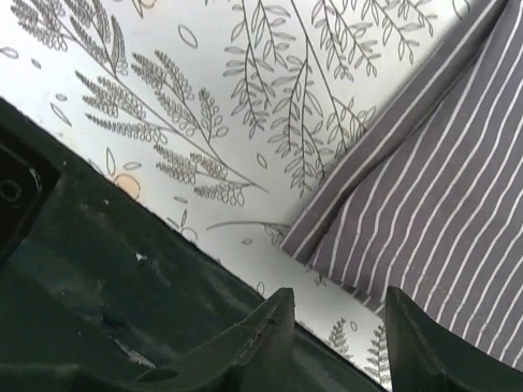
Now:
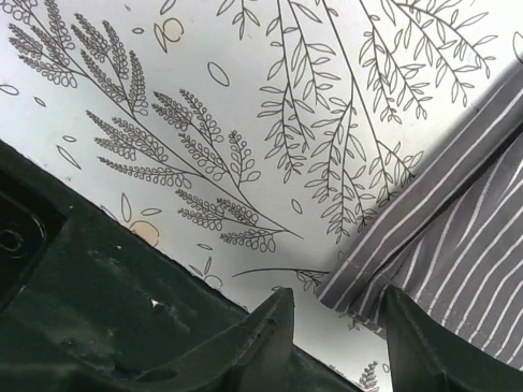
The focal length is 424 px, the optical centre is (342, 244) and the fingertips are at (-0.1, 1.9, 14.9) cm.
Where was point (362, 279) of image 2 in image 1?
[323, 231]
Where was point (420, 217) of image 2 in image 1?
[374, 169]
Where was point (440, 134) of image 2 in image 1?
[391, 90]
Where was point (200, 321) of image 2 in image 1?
[179, 275]
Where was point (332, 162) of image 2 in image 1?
[292, 118]
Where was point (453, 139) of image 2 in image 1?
[401, 92]
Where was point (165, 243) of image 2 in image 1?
[146, 196]
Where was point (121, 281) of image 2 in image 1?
[109, 235]
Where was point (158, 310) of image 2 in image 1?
[142, 264]
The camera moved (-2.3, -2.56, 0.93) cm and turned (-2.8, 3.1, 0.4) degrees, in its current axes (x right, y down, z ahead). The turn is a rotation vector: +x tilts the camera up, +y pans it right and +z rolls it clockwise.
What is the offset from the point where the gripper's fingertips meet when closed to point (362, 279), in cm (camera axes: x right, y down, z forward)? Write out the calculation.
In image 1: (323, 231)
Lens distortion: small
With the camera's turn undone = (323, 231) rotated by (2.8, -3.1, -0.4) degrees = (300, 210)
Shift in y = 210 - 279 = -69 px
Pixels from centre = 210 - 244 = -34 px
Depth = (focal length · move down - pixels from centre · move ahead) / shift = (424 · (-2.56) - (-34) · 0.93) / (-69) = (-1085.44 - (-31.62)) / (-69) = -1053.82 / (-69) = 15.3 cm
Right of the camera = (x - centre x) · depth / focal length = (362 - 342) · 15.3 / 424 = 0.7 cm
Down from the camera = (y - centre y) · depth / focal length = (279 - 244) · 15.3 / 424 = 1.3 cm
Offset = (right, down, depth) - fingertips = (0.7, 1.3, 15.3) - (-0.1, 1.9, 14.9) = (0.8, -0.6, 0.4) cm
Between the fingers? maybe
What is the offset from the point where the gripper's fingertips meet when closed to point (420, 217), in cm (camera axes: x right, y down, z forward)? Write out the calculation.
In image 1: (374, 169)
Lens distortion: small
With the camera's turn undone = (374, 169) rotated by (2.8, -3.1, -0.4) degrees = (351, 148)
Shift in x = 351 - 420 = -69 px
Pixels from centre = 351 - 342 = 9 px
Depth = (focal length · move right - pixels from centre · move ahead) / shift = (424 · (-2.3) - 9 · 0.93) / (-69) = (-975.2 - 8.37) / (-69) = -983.57 / (-69) = 14.3 cm
Right of the camera = (x - centre x) · depth / focal length = (420 - 342) · 14.3 / 424 = 2.6 cm
Down from the camera = (y - centre y) · depth / focal length = (217 - 244) · 14.3 / 424 = -0.9 cm
Offset = (right, down, depth) - fingertips = (2.6, -0.9, 14.3) - (-0.1, 1.9, 14.9) = (2.7, -2.8, -0.6) cm
Between the fingers? no
